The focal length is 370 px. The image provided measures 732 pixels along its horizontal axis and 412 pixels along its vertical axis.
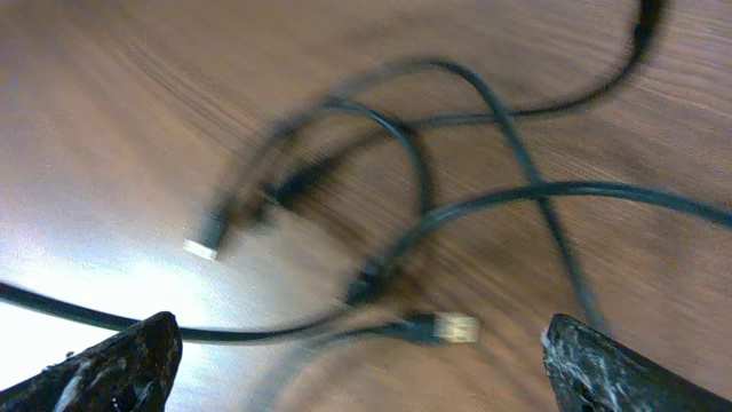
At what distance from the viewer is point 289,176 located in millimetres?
255

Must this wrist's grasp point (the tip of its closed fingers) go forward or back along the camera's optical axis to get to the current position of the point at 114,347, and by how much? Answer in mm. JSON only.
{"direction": "back", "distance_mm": 23}

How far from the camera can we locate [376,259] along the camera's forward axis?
211mm

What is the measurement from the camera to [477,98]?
23.2 centimetres

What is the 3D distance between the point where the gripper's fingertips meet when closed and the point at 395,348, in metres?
0.102

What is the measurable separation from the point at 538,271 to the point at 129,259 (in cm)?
27.5

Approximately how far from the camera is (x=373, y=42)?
0.282 meters

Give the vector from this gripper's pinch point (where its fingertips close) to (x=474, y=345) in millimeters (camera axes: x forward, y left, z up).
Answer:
(82, -53, -32)

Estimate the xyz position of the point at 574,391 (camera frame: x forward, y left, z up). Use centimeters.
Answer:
(8.4, -4.8, -4.3)

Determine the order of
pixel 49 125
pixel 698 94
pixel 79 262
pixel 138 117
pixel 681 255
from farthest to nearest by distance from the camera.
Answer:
pixel 49 125
pixel 138 117
pixel 79 262
pixel 698 94
pixel 681 255

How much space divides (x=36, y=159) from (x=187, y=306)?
0.277 metres

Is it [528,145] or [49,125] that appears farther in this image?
[49,125]

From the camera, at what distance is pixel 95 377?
6.6cm

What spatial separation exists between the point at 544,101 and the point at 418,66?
0.287 feet

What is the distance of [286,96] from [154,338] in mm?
235

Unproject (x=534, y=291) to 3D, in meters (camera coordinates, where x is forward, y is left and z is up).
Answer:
(0.178, -0.083, -0.042)

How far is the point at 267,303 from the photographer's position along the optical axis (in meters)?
0.222

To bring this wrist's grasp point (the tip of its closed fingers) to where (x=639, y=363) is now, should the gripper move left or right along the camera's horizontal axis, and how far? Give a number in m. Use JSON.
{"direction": "right", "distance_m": 0.051}

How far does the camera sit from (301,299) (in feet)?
0.709

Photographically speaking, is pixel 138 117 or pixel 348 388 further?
pixel 138 117

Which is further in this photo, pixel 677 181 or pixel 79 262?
pixel 79 262

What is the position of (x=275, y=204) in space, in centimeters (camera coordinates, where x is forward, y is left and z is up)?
(25.0, 5.9, 0.0)

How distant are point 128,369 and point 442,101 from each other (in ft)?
0.712

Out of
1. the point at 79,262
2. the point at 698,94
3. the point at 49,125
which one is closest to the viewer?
the point at 698,94

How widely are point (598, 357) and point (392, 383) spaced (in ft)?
0.413

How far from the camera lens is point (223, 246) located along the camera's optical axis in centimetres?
25.0

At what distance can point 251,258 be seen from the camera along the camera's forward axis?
0.784 ft
